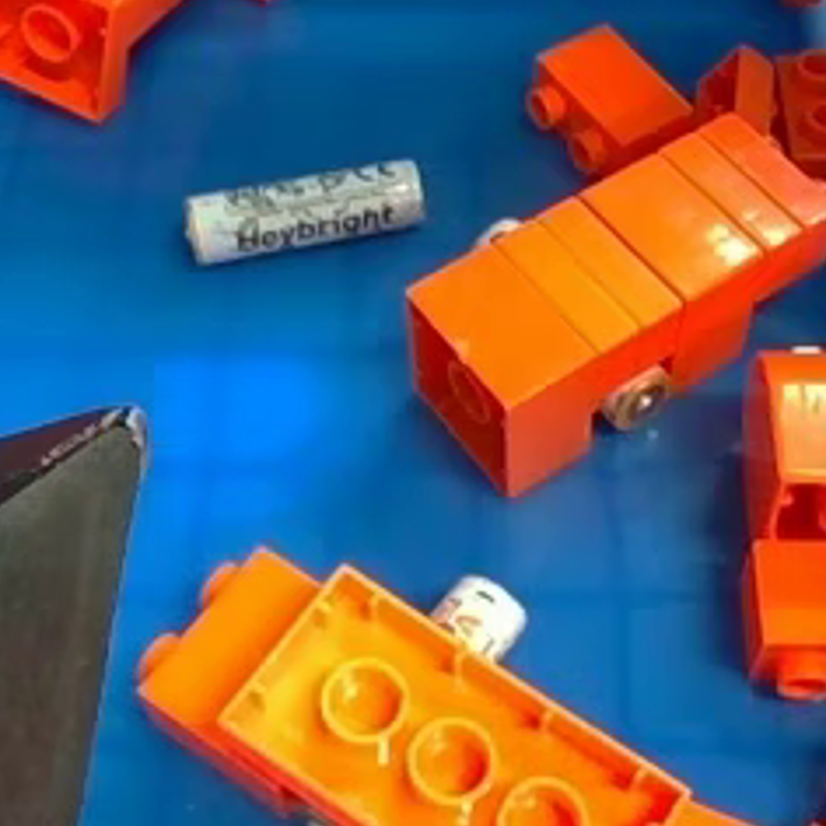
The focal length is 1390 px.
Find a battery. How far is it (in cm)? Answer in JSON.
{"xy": [267, 218], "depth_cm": 25.7}
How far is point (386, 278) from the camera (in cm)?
26.2
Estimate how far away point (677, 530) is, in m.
0.231
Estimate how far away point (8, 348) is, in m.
0.252
